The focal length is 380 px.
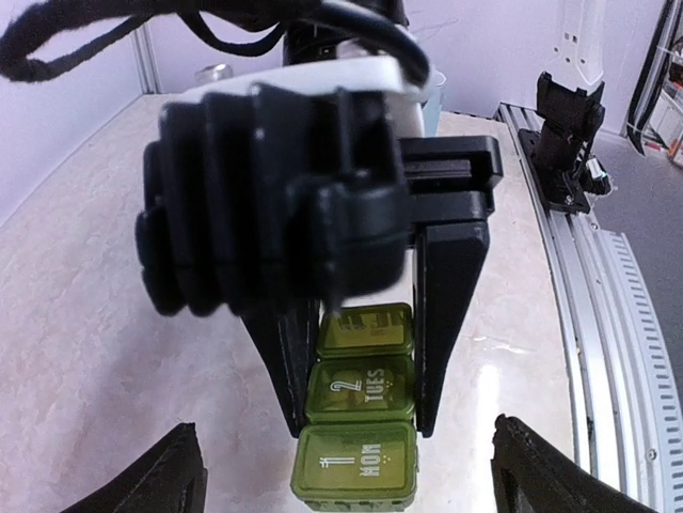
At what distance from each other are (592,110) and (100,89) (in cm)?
80.1

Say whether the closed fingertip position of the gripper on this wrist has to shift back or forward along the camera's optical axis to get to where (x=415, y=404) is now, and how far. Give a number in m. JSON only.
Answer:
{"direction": "forward", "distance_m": 0.029}

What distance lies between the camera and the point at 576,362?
0.915ft

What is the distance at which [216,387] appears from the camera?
26.5 centimetres

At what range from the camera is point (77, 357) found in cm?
27.0

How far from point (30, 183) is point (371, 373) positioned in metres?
0.626

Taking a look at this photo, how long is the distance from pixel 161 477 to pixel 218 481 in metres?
0.184

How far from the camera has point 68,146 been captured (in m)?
0.524

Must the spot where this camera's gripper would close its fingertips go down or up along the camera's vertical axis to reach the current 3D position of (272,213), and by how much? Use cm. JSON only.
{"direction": "up", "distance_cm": 5.7}

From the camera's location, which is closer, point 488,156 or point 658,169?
point 488,156

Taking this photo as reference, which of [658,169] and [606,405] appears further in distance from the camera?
[658,169]

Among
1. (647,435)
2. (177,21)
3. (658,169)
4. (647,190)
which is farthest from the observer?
(177,21)

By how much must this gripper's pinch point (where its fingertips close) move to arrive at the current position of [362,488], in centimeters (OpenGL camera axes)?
(0.5, -2.0, -0.7)

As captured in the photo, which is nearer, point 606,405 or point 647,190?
point 606,405

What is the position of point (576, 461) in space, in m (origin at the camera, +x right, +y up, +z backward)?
(0.179, -0.155, -0.220)

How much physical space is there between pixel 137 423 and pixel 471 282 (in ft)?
0.862

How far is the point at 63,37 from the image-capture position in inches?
17.16

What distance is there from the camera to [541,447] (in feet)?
0.234

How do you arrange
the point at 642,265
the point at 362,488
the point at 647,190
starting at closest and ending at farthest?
the point at 362,488 < the point at 642,265 < the point at 647,190

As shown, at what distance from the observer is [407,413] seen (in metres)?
0.120

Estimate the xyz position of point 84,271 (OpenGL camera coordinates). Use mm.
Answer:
(-274, -16, -337)

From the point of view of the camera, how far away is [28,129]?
1.394 ft

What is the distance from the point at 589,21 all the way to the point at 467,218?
37.5cm

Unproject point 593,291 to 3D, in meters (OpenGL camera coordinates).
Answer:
(0.261, -0.035, -0.331)

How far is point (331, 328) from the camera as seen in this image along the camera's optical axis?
0.150m

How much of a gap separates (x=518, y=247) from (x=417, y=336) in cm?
30.7

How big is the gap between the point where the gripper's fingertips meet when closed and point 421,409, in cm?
3.8
